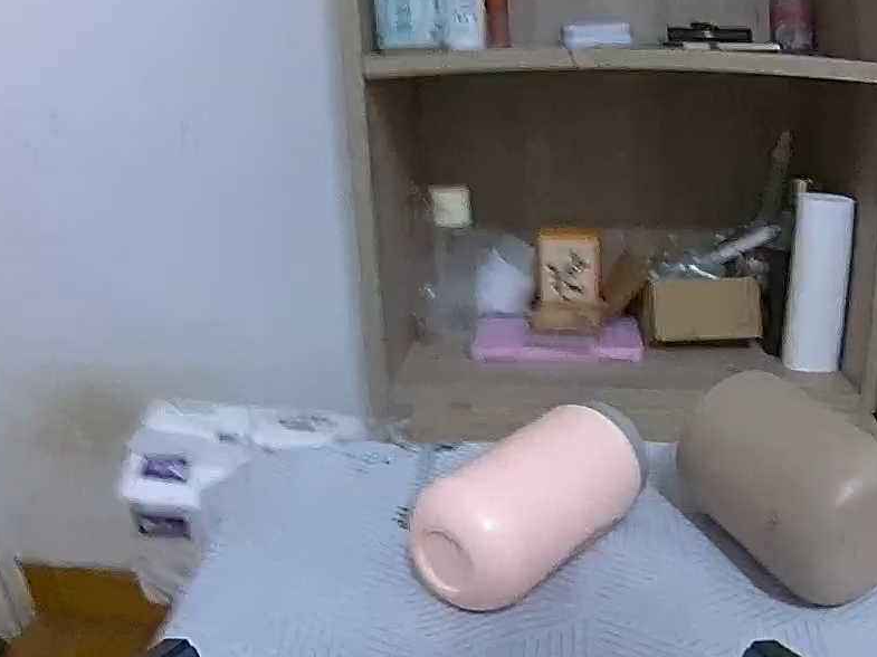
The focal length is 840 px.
gripper opening for the pink cup: 5.8 cm
